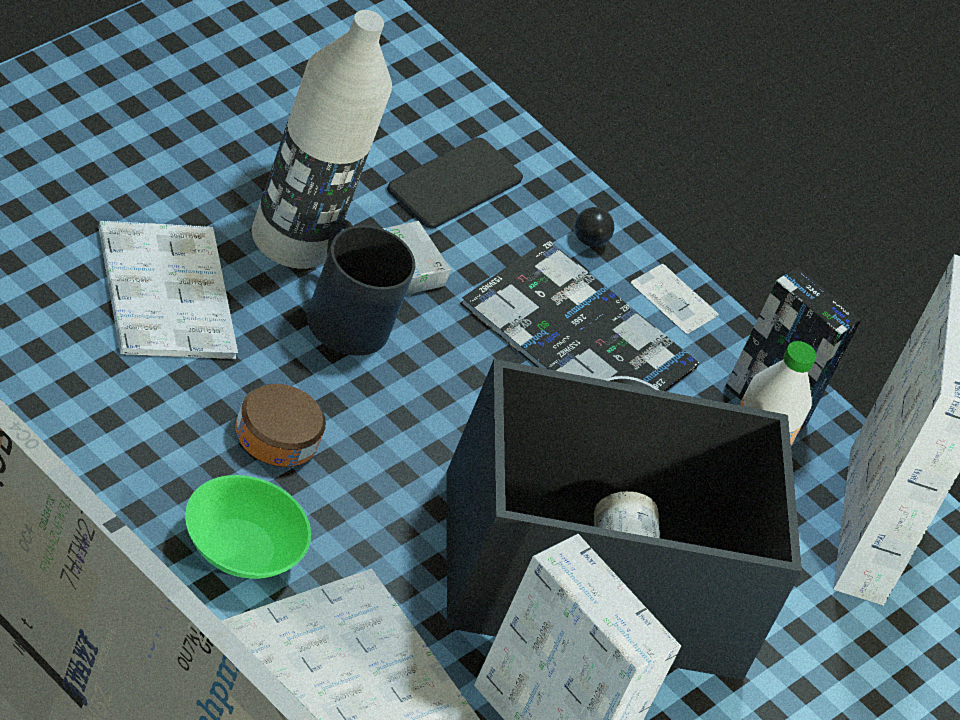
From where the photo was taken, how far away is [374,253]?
384.6 cm

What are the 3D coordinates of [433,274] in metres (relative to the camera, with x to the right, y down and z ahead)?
(-0.048, -0.088, 3.911)

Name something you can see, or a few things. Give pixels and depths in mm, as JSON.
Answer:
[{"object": "book", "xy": [167, 290], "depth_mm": 3810}, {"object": "box", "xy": [904, 453], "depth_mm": 3671}]

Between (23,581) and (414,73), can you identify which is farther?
(414,73)

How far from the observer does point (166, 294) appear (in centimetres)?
380.6

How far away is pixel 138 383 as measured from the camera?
3.73 meters

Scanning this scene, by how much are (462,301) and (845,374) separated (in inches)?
62.44

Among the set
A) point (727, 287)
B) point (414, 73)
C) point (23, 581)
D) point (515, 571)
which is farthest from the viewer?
point (727, 287)

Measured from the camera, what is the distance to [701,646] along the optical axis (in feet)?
11.97

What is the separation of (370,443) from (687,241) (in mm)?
1820

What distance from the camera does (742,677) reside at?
12.092 ft

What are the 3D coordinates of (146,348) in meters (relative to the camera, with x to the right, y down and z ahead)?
(-0.330, -0.011, 3.749)

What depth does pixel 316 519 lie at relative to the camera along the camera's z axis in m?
3.67

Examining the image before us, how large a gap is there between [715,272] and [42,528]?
258.1 centimetres

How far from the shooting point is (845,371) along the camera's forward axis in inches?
213.50

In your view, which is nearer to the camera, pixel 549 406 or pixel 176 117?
pixel 549 406

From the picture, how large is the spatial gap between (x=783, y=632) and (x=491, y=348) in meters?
0.43

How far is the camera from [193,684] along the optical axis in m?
2.95
